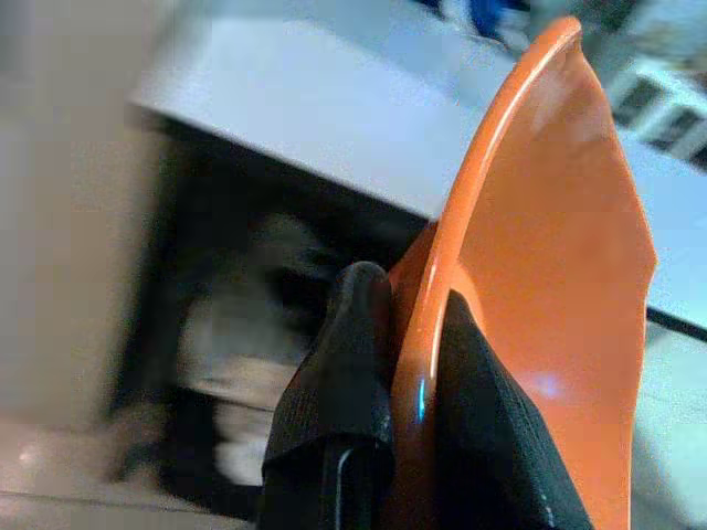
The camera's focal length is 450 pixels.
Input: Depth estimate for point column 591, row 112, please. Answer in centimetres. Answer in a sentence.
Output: Point column 591, row 112 sits 12.8 centimetres from the camera.
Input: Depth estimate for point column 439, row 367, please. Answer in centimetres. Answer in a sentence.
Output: Point column 439, row 367 sits 6.8 centimetres from the camera.
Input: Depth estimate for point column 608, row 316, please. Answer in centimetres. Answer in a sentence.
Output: Point column 608, row 316 sits 18.0 centimetres from the camera.
